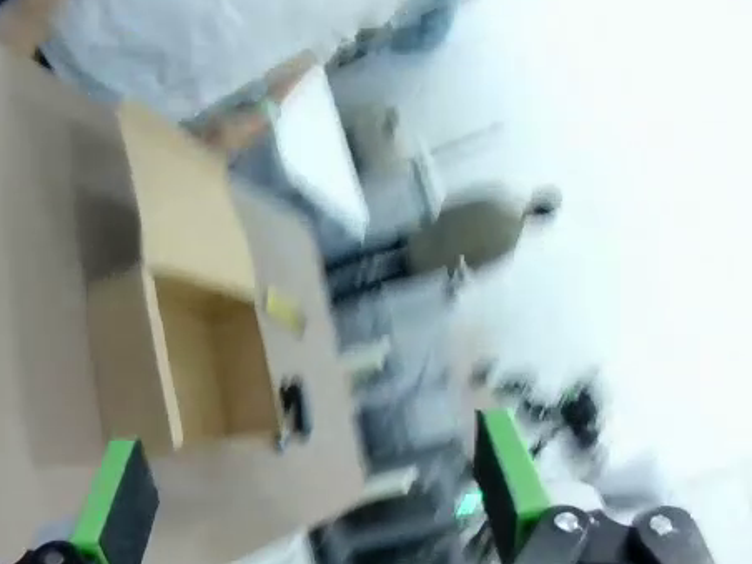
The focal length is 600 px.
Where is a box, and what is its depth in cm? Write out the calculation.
Pixel: (213, 386)
Endpoints: (145, 111), (195, 443)
Size in the image = √((195 - 145)² + (443 - 111)²) = 336 px
Physical size ≈ 40.9 cm
Distance = focal length × physical size / size in the image = 600 × 40.9 / 336 = 73.0 cm
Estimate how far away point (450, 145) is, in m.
4.47
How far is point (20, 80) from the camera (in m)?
0.60
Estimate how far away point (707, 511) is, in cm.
322.5
